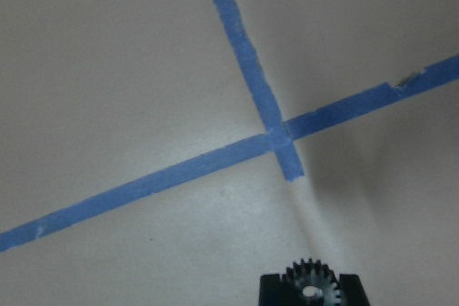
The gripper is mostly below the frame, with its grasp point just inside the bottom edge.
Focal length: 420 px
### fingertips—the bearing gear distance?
6 mm

